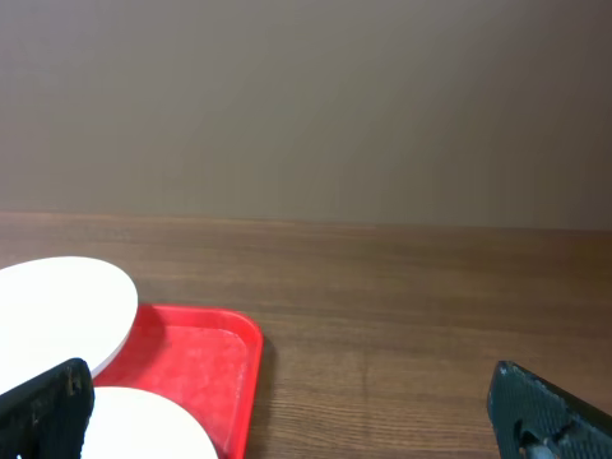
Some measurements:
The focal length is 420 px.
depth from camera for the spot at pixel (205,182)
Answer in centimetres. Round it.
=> Roughly 61 centimetres.
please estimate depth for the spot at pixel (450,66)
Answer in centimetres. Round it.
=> The camera is 53 centimetres from the spot at pixel (450,66).
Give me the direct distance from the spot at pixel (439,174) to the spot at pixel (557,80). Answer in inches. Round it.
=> approx 7 inches
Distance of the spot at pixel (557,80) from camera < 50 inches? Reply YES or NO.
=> YES
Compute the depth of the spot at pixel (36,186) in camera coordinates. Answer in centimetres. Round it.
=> Roughly 61 centimetres from the viewpoint.
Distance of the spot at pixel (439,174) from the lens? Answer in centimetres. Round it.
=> It's roughly 60 centimetres from the lens.
